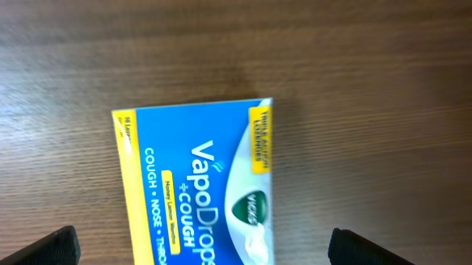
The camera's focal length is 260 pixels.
Along the gripper's pointing direction, how far is the fingertip plane from the blue lozenge box seen at (x=194, y=146) in cm? Number only.

4.8

Which way and how far, horizontally and vertically, to line the fingers up with the blue lozenge box seen at (x=194, y=146) in cm? Number only. Positive means right and down.

-0.9, -1.5

